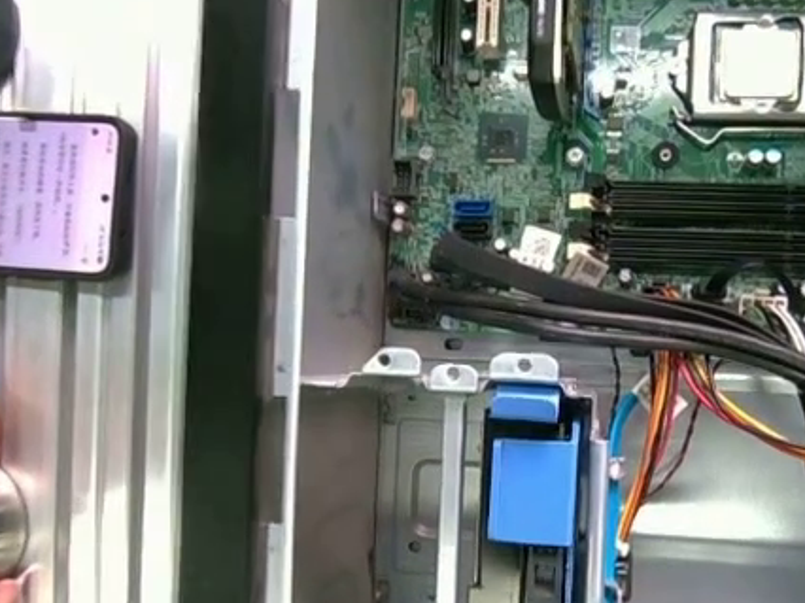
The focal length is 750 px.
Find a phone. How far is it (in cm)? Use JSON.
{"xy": [17, 193], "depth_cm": 36.5}
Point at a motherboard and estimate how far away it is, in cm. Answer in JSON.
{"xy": [694, 101], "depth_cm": 31.9}
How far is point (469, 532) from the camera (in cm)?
20.1
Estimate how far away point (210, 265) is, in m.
0.181
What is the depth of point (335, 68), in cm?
27.1
